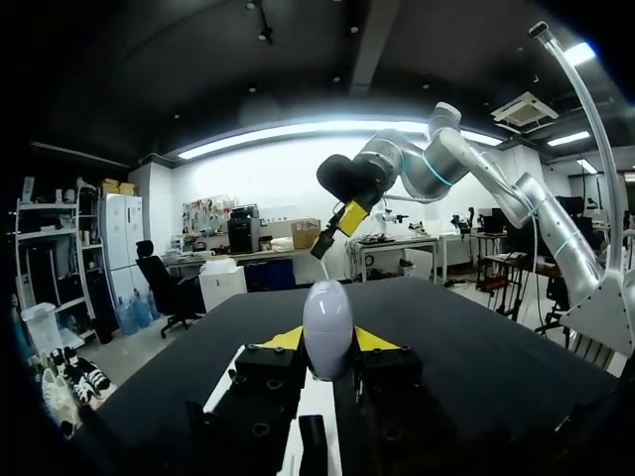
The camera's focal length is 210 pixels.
Of point (404,113) and the case at (327,331), the one sitting further away is point (404,113).
